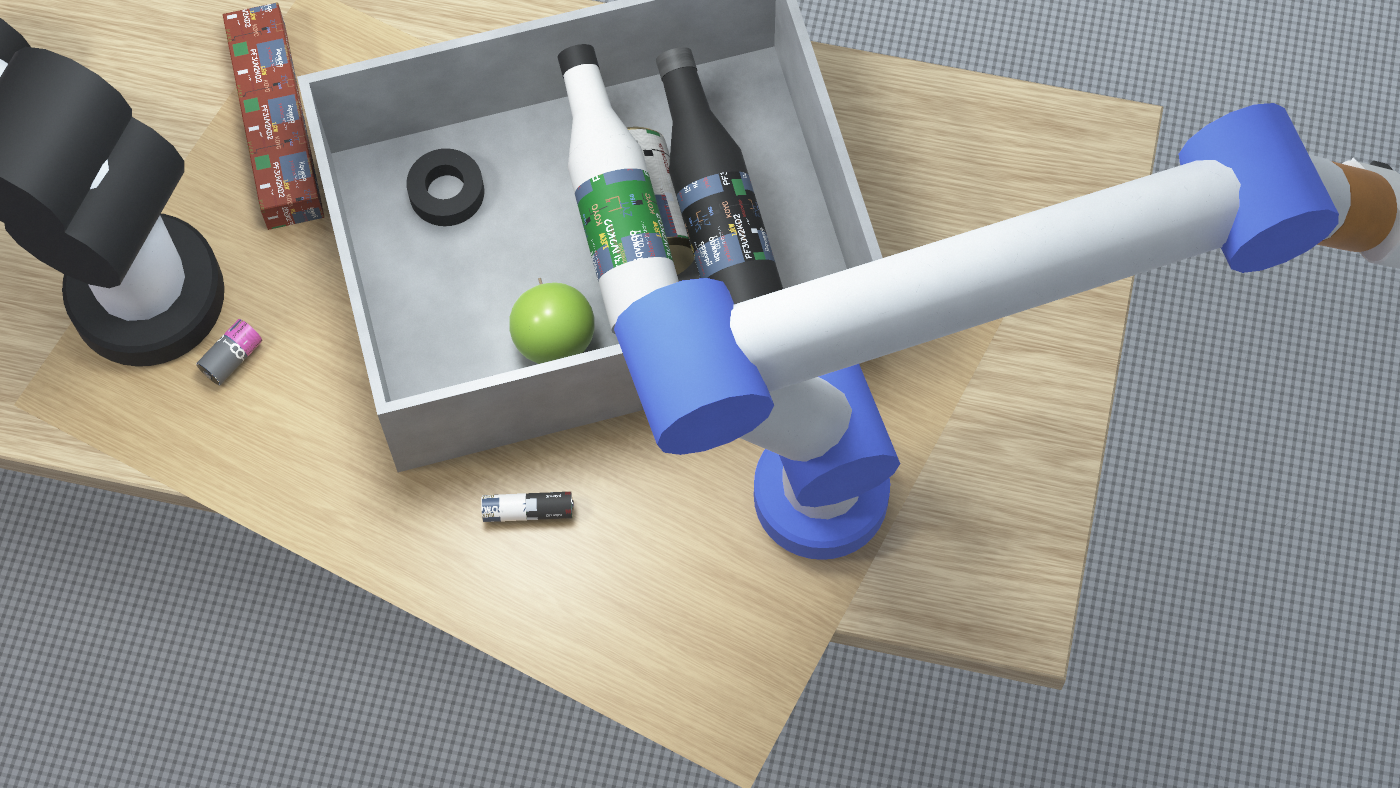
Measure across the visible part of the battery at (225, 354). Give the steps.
Actual span: about 5.2 cm
Opposite edges: (206, 376), (251, 328)
Apparent span = sqrt((251 - 206)^2 + (376 - 328)^2) = 66 px
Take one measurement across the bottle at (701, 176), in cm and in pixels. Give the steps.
Actual span: about 5.9 cm
Opposite edges: (673, 185), (745, 164)
Apparent span = sqrt((745 - 673)^2 + (185 - 164)^2) = 75 px
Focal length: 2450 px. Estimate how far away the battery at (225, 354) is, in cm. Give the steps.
Depth = focal length * actual span / apparent span = 2450 * 5.2 / 66 = 193.0 cm
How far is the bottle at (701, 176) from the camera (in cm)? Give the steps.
Depth = focal length * actual span / apparent span = 2450 * 5.9 / 75 = 192.7 cm
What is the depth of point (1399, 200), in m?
1.780
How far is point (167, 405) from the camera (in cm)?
196.4
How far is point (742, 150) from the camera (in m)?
2.044
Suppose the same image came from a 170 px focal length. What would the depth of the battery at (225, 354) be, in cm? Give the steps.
Depth = focal length * actual span / apparent span = 170 * 5.2 / 66 = 13.4 cm
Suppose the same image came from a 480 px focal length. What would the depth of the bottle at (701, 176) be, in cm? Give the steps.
Depth = focal length * actual span / apparent span = 480 * 5.9 / 75 = 37.8 cm
